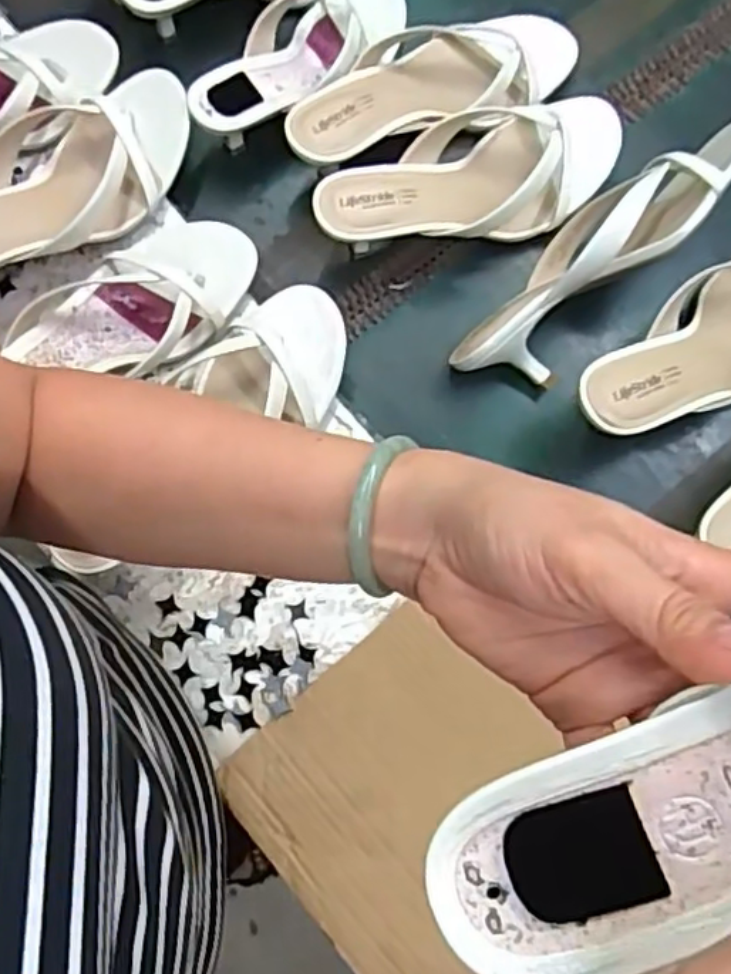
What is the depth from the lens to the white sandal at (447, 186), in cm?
63.9
